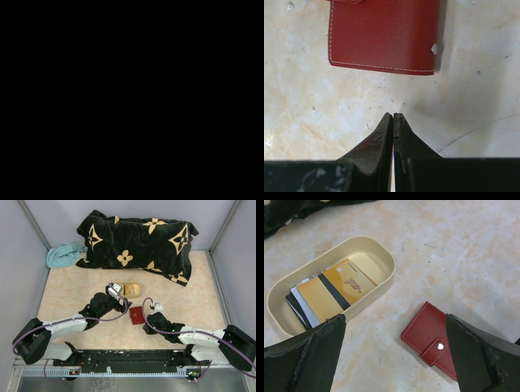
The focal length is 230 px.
Of the card holder at column 385, row 15 and the point at column 288, row 24, which has the smaller depth?
card holder at column 385, row 15
Of the point at column 365, row 152 and the point at column 293, row 141, which has the smaller depth?
point at column 365, row 152
Of the point at column 335, row 156 and the point at column 374, row 47, which has the smaller depth?
point at column 374, row 47
